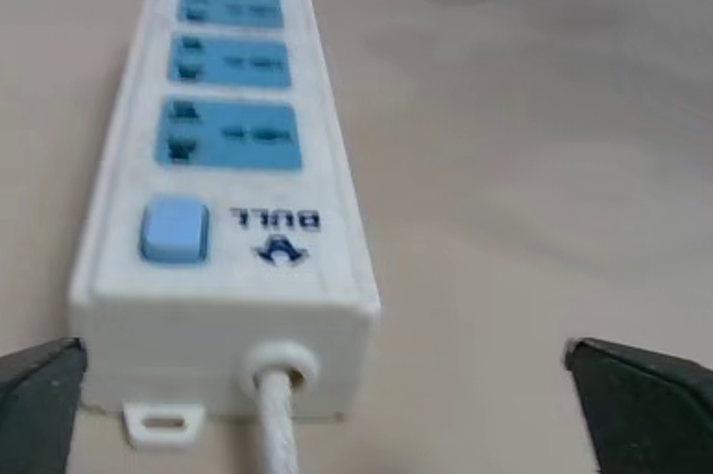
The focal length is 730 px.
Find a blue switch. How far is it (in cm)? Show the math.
Position in the image: (174, 229)
Endpoints: (141, 229), (207, 229)
Size in the image = 207 − 141 = 66 px
Physical size ≈ 1.2 cm
Depth = focal length × physical size / size in the image = 730 × 1.2 / 66 = 13.3 cm
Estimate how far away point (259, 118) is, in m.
0.178
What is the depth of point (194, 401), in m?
0.148
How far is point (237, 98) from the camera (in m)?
0.185
